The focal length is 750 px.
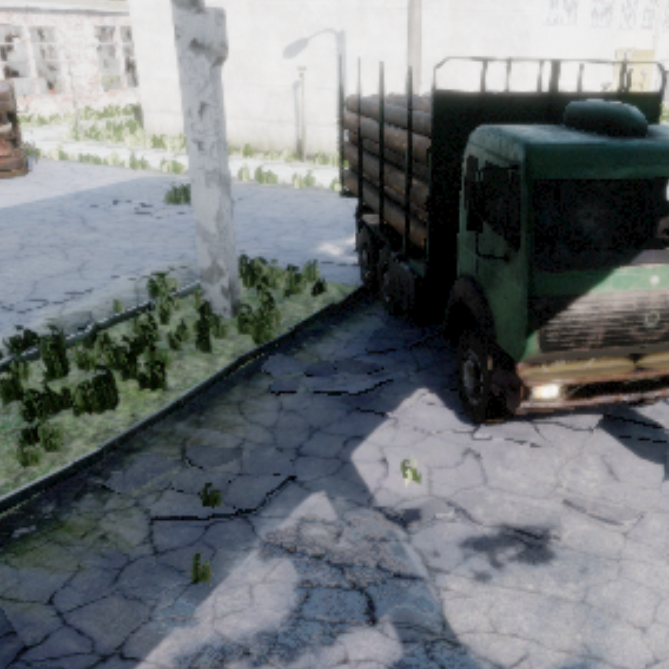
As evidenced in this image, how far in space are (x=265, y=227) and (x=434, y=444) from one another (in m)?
12.1

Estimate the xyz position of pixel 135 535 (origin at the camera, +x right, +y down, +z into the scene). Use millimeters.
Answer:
(-2013, 2102, 7820)

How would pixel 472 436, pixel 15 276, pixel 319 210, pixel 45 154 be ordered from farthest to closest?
1. pixel 45 154
2. pixel 319 210
3. pixel 15 276
4. pixel 472 436

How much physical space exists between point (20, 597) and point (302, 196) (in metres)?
18.4

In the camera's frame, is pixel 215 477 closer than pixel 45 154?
Yes

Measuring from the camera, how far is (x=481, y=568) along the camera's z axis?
708 cm

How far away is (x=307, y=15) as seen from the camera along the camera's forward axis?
29182mm

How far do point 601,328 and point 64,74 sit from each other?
40808 mm

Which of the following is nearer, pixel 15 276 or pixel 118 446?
pixel 118 446

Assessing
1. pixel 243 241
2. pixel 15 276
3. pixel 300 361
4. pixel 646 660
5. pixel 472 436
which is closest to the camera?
pixel 646 660

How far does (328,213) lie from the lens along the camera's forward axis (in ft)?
72.1

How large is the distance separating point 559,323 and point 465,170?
2.51 metres

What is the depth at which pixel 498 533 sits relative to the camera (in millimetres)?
7611

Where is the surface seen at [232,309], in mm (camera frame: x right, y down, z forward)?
(-1755, -365, 13870)

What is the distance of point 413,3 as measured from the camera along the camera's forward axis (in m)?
21.6

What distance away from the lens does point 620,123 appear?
324 inches

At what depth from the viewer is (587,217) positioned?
398 inches

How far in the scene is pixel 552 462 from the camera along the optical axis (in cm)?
883

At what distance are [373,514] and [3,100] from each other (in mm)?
22368

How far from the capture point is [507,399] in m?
8.53

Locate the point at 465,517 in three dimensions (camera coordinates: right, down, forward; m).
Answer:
(1.43, 2.00, 7.91)

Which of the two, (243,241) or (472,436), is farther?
(243,241)

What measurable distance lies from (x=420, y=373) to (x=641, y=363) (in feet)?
12.5
